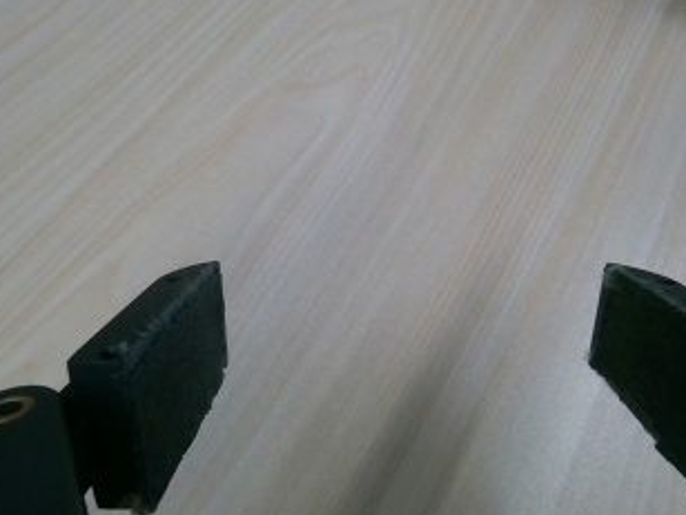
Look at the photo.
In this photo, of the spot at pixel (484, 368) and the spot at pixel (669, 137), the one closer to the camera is the spot at pixel (484, 368).
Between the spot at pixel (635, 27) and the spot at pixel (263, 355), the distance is 205 mm.
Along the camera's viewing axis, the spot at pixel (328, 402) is 142 mm out.
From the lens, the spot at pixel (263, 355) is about 149 mm away.
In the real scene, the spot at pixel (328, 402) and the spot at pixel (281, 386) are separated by 15 mm, point to point.
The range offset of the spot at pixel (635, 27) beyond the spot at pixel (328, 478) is 68 mm.
